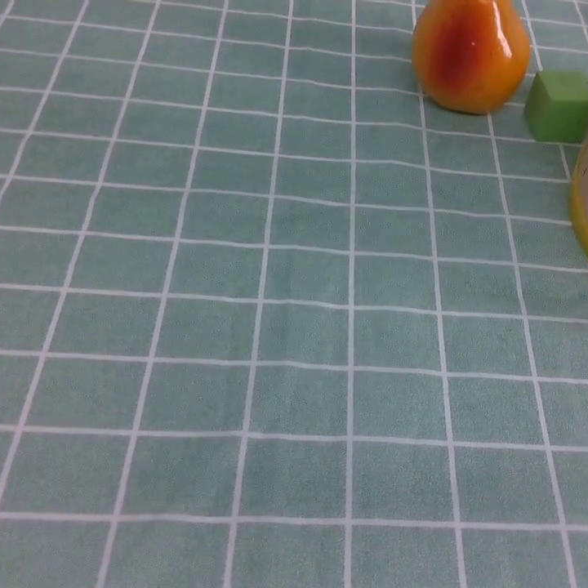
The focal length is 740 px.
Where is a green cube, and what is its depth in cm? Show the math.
Location: (561, 104)
Edge pixels: (559, 141), (563, 71)
Size in pixels = √((563 − 559)² + (141 − 71)²) = 70 px
True size ≈ 4.6 cm
Depth = focal length × true size / size in pixels = 740 × 4.6 / 70 = 48.6 cm
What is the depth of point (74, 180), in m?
0.428
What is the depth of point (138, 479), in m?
0.320
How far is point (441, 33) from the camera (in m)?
0.472
